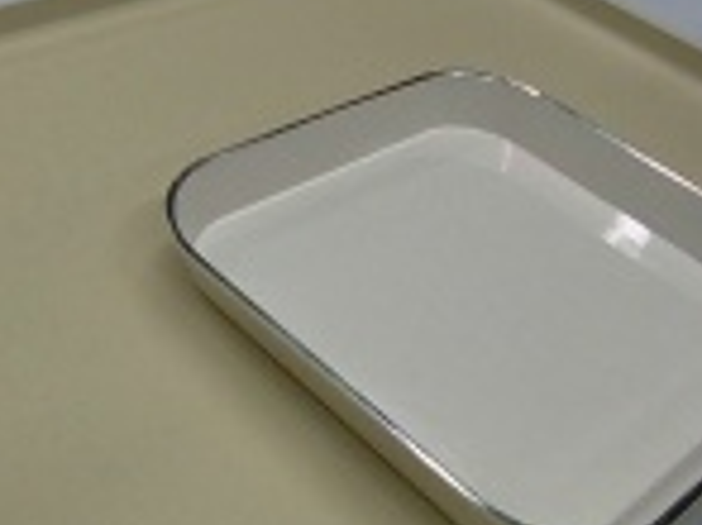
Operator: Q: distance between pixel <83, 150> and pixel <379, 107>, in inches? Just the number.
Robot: 4.0
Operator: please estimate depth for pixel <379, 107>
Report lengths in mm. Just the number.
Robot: 356
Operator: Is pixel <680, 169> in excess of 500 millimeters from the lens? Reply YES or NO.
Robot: NO
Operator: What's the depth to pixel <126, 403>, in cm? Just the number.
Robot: 25.0
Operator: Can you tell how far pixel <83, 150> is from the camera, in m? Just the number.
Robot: 0.323
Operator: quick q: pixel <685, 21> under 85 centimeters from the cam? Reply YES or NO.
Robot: YES
